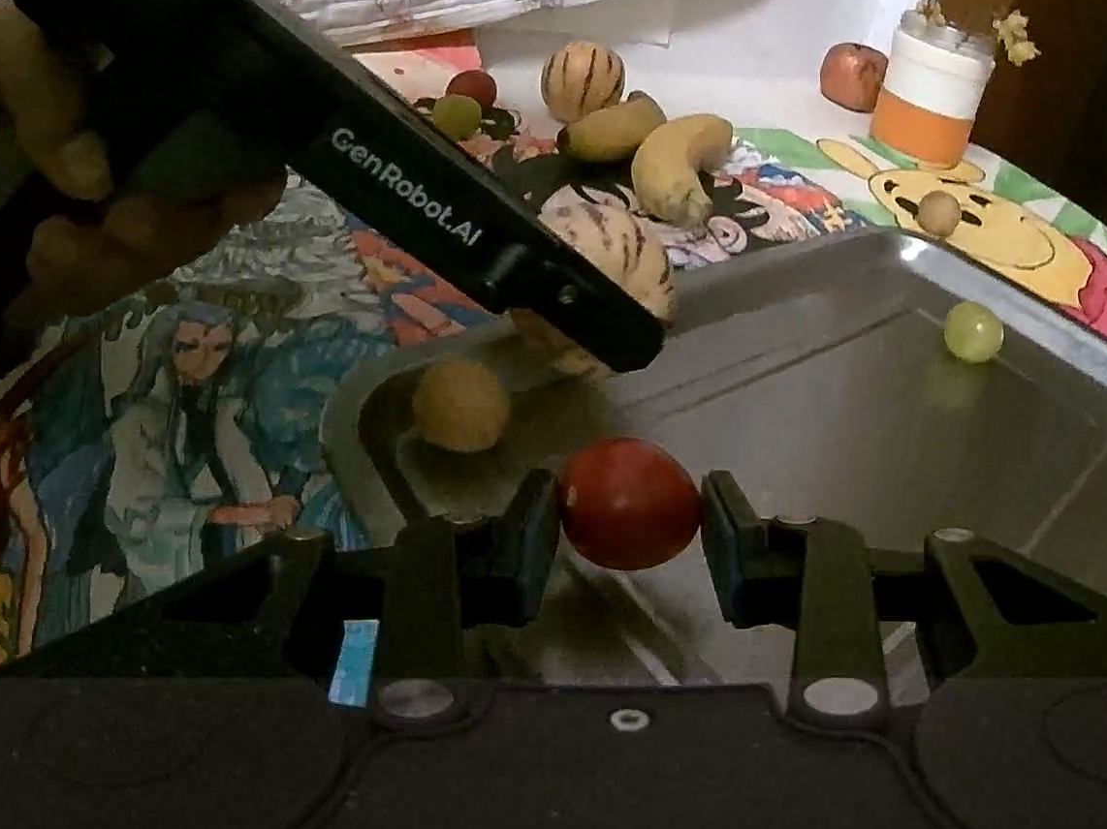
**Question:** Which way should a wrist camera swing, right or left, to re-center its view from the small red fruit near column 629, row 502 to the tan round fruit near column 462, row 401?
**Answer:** Left.

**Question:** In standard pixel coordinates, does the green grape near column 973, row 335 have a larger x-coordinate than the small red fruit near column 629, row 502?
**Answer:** Yes.

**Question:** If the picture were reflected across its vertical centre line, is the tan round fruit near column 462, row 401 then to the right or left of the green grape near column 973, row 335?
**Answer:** Right.

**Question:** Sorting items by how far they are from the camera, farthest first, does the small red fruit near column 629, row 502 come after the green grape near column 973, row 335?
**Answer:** Yes.

